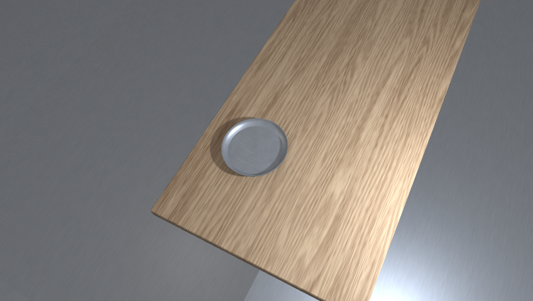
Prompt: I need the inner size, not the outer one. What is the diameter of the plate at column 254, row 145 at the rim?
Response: 16.5 cm

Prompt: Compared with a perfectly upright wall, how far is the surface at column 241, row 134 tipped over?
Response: 89°

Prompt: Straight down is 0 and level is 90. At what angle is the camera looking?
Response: 30°

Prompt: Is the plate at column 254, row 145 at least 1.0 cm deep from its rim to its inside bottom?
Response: Yes

